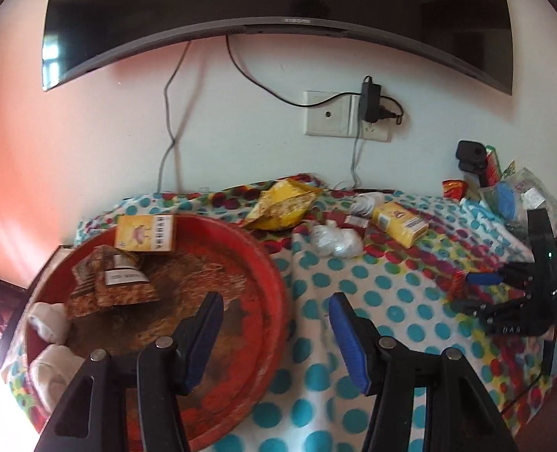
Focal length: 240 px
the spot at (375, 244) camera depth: 33.6 cm
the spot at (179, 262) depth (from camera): 30.0 cm
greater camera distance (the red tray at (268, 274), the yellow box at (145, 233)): The yellow box
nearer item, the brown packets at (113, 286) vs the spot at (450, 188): The brown packets at (113, 286)
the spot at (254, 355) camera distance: 19.5 cm
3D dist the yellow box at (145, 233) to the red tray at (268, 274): 17.8 cm
